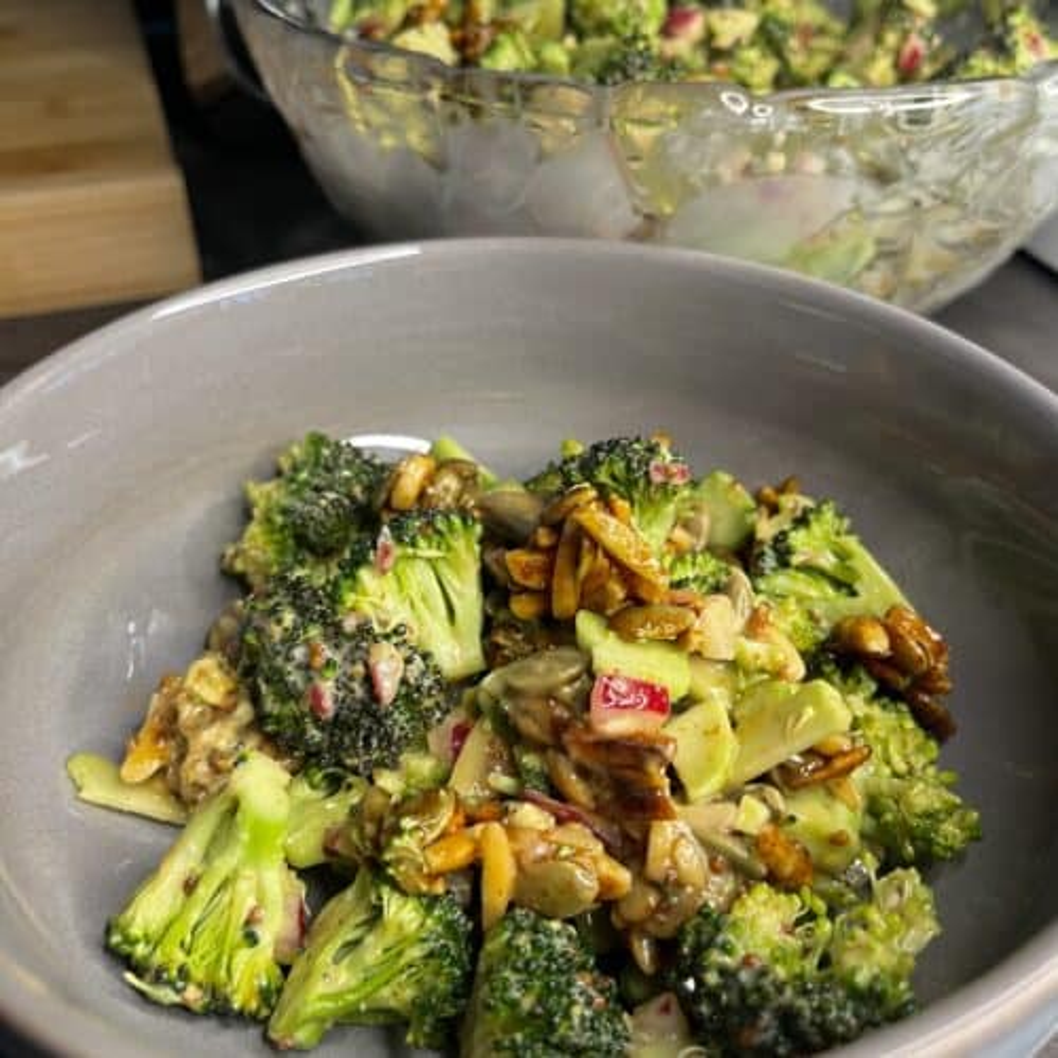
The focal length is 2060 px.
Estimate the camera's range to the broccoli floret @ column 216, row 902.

31.9 centimeters.

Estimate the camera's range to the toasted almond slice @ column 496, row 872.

30.7 centimeters.

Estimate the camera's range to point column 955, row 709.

35.7 centimeters.

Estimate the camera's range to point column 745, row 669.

33.8 centimeters.

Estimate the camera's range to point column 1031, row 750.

34.4 centimeters.

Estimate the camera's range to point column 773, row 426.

39.9 centimeters.

